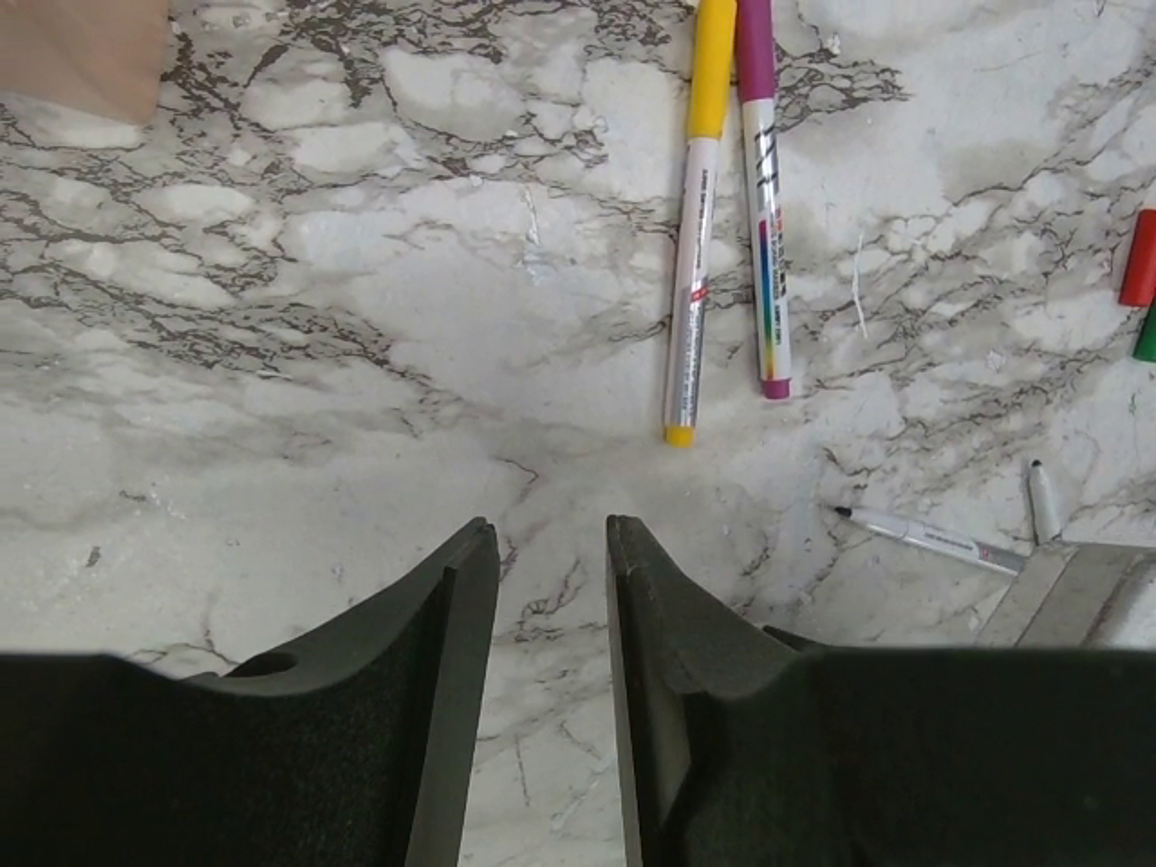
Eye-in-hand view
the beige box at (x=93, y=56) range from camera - 17 centimeters
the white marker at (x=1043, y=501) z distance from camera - 33 centimeters
